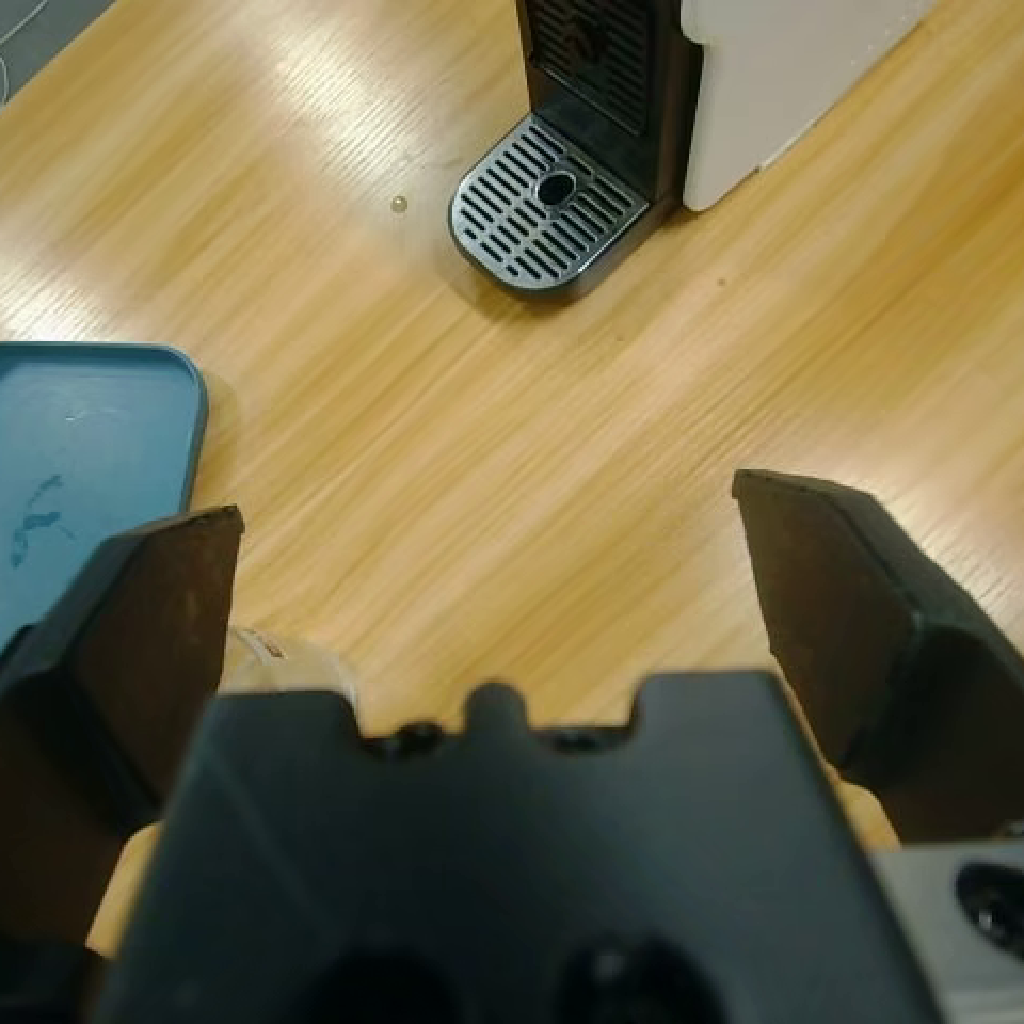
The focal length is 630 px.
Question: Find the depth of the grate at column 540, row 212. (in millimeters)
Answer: ~309 mm

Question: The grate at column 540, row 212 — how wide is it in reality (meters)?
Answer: ~0.074 m

